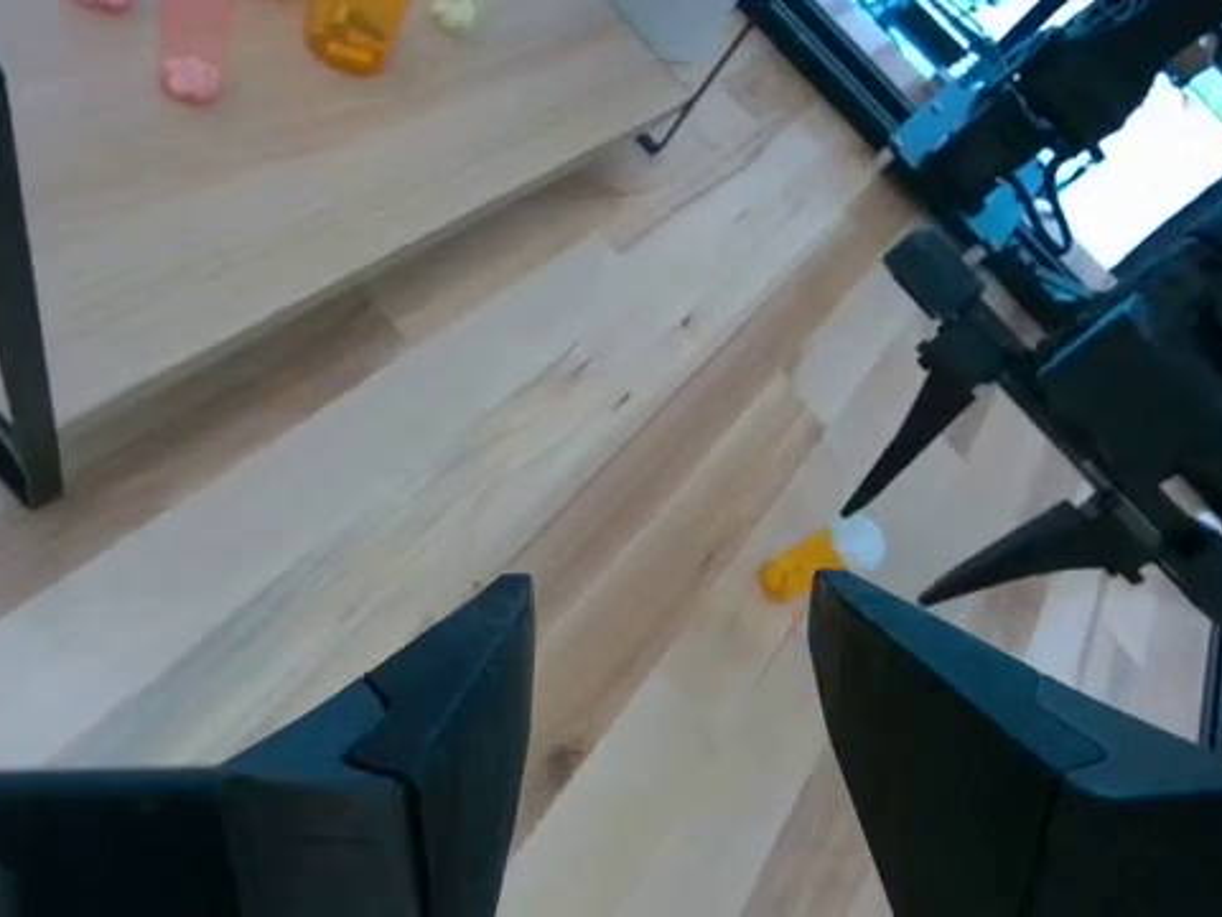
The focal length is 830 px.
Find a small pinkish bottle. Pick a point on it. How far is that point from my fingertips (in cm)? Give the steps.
Where the fingertips would meet: pixel (673, 611), depth ≈ 11.0 cm
Small pinkish bottle: pixel (199, 39), depth ≈ 29.3 cm
Forward = object depth - fingertip depth = 29.3 - 11.0 = 18.3 cm
Right of the fingertips ≈ -15.2 cm
Down from the fingertips ≈ -17.2 cm
Straight-line distance = √(forward² + right² + down²) = √(18.3² + (-15.2)² + (-17.2)²) = 29.4 cm
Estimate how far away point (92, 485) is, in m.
0.281
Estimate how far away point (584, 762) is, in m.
0.322
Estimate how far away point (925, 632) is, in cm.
8.4
